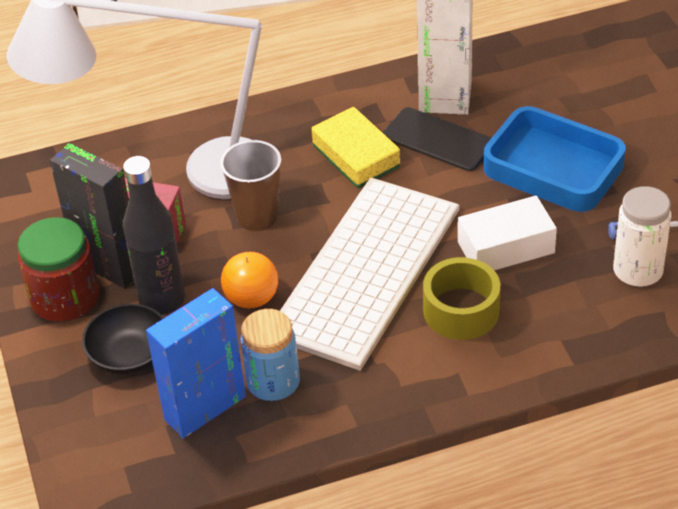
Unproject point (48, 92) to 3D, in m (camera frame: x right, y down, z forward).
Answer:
(-0.649, -0.363, 3.602)

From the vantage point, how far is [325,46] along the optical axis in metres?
3.666

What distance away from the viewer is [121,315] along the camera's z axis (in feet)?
6.605

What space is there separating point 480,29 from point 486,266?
1767mm

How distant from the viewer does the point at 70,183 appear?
198.0cm

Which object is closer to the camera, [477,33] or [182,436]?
[182,436]

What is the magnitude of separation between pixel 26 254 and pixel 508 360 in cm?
60.3

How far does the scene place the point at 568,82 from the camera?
2.306 meters

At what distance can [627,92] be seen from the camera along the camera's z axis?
228.5cm

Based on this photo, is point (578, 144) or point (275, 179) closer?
point (275, 179)

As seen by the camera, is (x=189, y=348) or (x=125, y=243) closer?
(x=189, y=348)

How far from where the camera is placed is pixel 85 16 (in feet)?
12.363

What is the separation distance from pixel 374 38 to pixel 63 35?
1749 mm

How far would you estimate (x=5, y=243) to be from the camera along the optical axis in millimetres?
2137

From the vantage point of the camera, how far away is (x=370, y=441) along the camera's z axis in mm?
1884

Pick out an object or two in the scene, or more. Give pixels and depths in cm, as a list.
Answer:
- sponge (356,147): 218.4 cm
- box (96,208): 198.1 cm

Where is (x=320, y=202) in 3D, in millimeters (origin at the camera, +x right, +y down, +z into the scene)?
(-24, -70, 2163)

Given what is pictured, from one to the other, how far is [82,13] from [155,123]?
5.163ft
